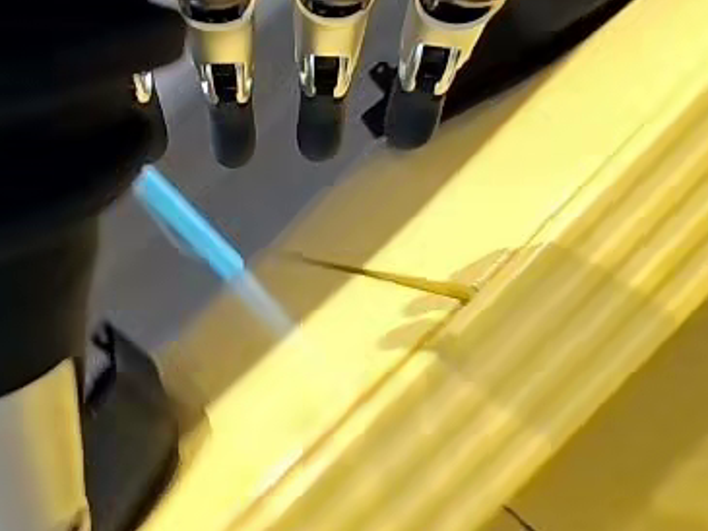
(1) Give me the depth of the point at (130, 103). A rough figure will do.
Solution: Around 0.06 m
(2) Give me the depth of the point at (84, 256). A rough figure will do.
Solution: Around 0.06 m
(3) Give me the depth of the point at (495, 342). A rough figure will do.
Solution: Around 0.17 m
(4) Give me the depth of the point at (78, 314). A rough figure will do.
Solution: Around 0.07 m
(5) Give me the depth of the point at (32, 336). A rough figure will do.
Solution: Around 0.06 m
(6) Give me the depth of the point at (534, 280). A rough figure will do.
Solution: Around 0.17 m
